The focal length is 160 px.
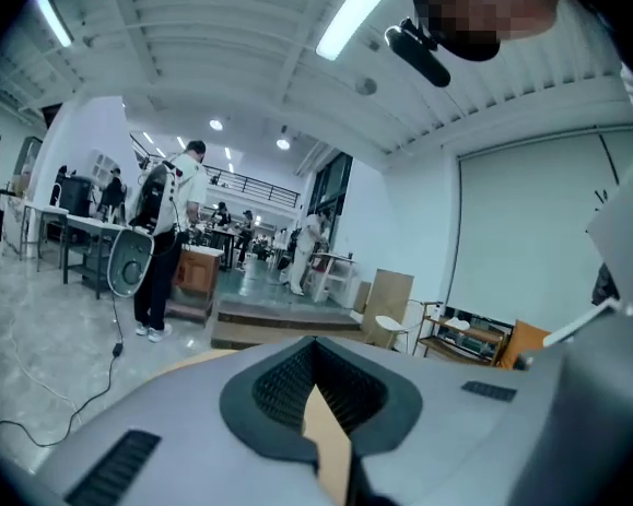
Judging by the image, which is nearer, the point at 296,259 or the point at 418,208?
the point at 418,208

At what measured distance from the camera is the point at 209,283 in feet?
4.447

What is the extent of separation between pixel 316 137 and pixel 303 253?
1.800 m

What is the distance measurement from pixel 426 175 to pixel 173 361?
318.4 centimetres

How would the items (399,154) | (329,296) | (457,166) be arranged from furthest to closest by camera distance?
(329,296) > (399,154) > (457,166)

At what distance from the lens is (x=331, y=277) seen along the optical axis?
7.884ft

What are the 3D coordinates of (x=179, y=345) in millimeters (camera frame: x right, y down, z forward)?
(-1086, 739, 978)

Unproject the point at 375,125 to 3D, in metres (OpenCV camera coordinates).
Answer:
(0.826, -1.788, 1.909)

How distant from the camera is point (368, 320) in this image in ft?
6.985

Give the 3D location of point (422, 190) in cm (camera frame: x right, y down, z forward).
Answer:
(137.3, -81.2, 186.7)

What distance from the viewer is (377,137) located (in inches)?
83.95

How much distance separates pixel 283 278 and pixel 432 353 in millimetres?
2753

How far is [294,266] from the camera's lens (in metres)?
2.754

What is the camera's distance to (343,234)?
344.0 cm

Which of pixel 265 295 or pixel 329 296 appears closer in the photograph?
pixel 265 295

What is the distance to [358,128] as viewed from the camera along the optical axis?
2.056 m

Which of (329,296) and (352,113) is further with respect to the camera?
(329,296)

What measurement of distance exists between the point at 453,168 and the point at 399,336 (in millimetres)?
2107

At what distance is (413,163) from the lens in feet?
6.721

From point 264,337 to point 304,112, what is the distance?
109.63 inches

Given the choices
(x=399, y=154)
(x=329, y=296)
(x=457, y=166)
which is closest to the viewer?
(x=457, y=166)

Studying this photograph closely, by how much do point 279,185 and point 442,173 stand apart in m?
4.262

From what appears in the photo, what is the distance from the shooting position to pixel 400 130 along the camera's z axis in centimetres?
186.3
